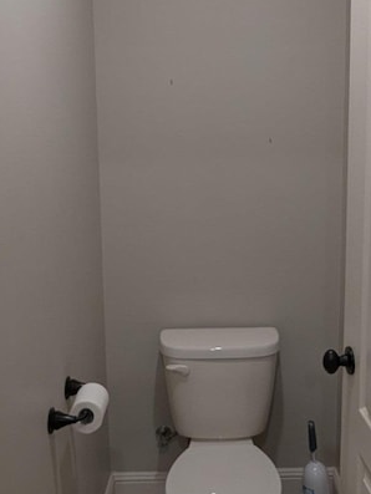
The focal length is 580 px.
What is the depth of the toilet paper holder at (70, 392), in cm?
132.1
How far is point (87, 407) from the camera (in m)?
1.360
